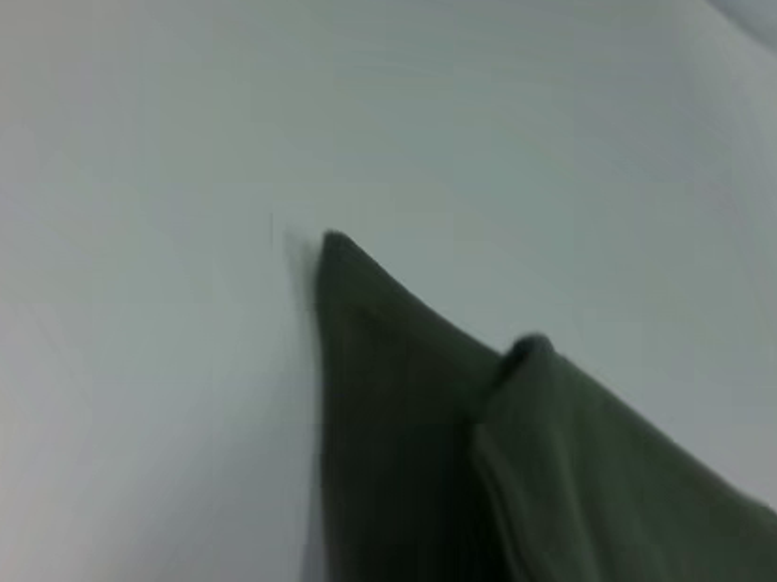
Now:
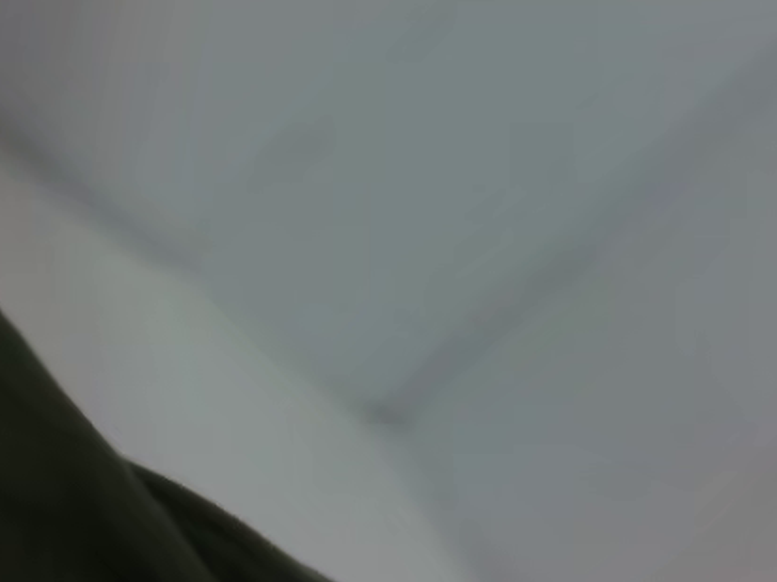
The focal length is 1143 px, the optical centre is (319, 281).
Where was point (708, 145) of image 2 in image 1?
out of view
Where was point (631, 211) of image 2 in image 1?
out of view
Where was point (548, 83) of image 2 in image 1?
out of view
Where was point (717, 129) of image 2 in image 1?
out of view
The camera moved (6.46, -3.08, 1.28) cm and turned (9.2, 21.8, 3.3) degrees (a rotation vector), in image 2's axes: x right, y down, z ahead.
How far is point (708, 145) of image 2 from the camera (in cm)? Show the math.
Match in image 1: out of view, so can't triangulate
Depth ≈ 97.9 cm
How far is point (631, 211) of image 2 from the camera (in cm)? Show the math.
Match in image 1: out of view, so can't triangulate
Depth ≈ 100.1 cm
